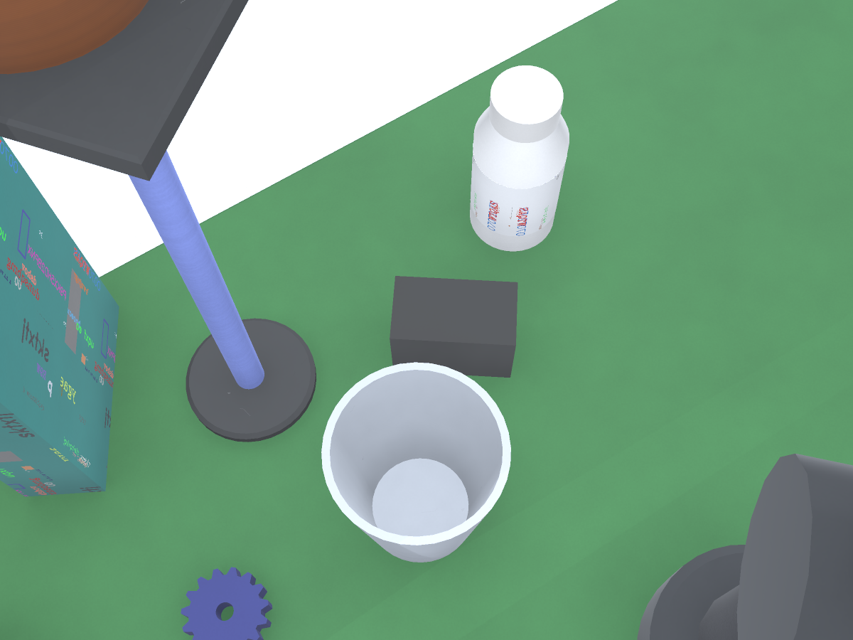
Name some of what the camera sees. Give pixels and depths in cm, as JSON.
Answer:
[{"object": "block", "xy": [455, 324], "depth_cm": 42.2}, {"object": "gear", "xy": [222, 598], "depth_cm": 40.1}]

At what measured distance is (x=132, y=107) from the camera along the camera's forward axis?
20.0cm

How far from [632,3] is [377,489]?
309 mm

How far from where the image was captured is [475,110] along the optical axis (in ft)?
1.691

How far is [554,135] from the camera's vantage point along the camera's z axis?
1.353 feet

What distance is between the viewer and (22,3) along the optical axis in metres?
0.184

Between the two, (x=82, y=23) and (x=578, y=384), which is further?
(x=578, y=384)

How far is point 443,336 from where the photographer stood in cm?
42.0

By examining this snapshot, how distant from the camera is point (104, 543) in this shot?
0.422 m

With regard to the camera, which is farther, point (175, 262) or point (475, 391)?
point (475, 391)

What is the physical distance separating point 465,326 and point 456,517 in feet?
0.270

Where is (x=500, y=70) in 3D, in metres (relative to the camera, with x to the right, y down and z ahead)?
(0.040, -0.135, 0.527)

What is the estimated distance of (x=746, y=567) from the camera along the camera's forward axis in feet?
0.925

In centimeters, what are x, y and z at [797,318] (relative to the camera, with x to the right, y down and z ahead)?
(17.6, -0.1, 46.2)

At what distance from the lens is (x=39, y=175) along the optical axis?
1329 millimetres

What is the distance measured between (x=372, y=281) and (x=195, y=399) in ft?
0.331

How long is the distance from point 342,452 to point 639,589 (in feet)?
0.467

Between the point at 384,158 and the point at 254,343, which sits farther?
the point at 384,158
